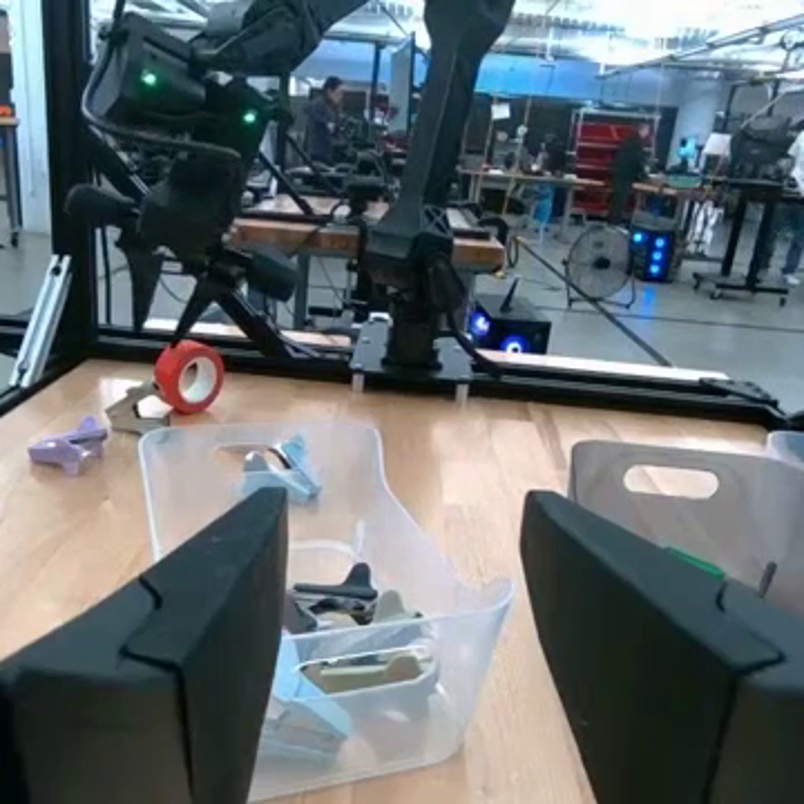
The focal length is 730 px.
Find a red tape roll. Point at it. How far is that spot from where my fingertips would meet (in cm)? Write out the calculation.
Where the fingertips would meet: pixel (415, 526), depth ~ 10.9 cm
Red tape roll: pixel (193, 365), depth ~ 67.1 cm
Ahead = object depth - fingertip depth = 67.1 - 10.9 = 56.2 cm
Right of the fingertips ~ -15.0 cm
Down from the fingertips ~ -5.4 cm
Straight-line distance = sqrt(ahead**2 + right**2 + down**2) = sqrt(56.2**2 + (-15.0)**2 + (-5.4)**2) = 58.4 cm
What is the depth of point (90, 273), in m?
0.77
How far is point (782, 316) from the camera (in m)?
4.38
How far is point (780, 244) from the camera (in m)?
4.86
